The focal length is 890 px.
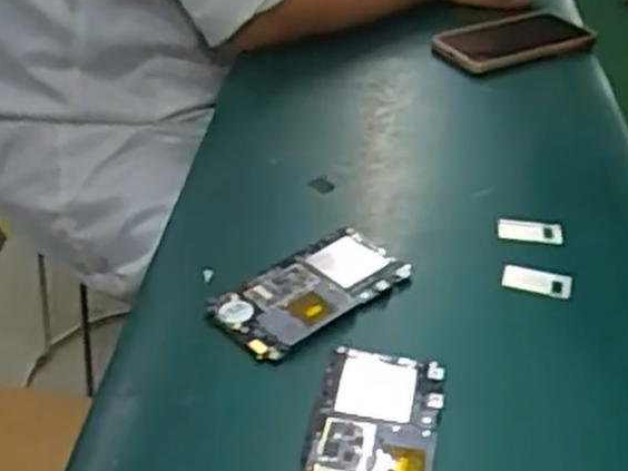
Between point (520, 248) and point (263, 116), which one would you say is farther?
point (263, 116)

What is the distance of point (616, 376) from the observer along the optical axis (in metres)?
0.534

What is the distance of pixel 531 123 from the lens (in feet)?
2.429

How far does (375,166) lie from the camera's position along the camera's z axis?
27.68 inches

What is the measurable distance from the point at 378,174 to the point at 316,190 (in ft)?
0.189

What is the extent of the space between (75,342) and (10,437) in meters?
0.552

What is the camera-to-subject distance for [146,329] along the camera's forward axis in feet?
1.726

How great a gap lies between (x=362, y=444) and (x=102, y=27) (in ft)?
1.916

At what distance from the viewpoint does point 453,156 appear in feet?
2.357

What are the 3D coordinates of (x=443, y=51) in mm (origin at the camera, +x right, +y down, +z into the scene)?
(127, -179, 855)

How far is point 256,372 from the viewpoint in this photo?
51.0 centimetres

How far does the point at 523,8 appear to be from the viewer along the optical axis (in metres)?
0.987

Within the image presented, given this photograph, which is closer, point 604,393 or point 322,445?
point 322,445

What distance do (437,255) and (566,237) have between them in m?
0.094

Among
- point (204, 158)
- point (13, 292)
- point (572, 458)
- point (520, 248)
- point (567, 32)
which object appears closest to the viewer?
point (572, 458)

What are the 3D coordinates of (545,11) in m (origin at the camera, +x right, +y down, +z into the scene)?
(0.253, -0.245, 0.952)

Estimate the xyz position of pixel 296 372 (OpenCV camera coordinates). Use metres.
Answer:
(-0.009, 0.077, 0.510)

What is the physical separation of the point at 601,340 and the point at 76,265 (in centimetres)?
62.4

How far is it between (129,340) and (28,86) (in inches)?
19.57

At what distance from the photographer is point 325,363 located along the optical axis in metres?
0.516

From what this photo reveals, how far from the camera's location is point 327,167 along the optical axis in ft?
2.252

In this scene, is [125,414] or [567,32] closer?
[125,414]

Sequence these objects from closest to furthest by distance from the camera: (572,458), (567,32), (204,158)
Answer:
(572,458) → (204,158) → (567,32)
